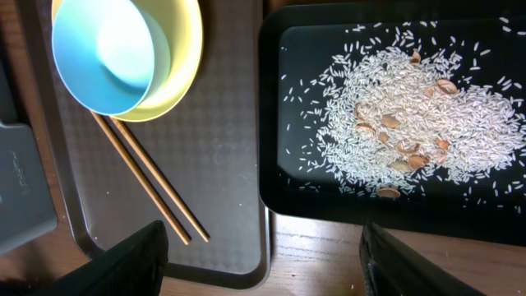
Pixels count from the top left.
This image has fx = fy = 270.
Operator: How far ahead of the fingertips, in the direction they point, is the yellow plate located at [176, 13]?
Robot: About 230 millimetres
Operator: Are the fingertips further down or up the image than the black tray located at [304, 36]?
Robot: Down
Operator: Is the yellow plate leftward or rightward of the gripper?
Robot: Left
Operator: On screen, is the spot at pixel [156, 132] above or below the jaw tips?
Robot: Above
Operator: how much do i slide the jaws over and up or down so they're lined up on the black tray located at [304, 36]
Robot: Right 40 millimetres, up 62 millimetres
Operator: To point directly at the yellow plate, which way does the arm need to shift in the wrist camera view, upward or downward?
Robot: Up
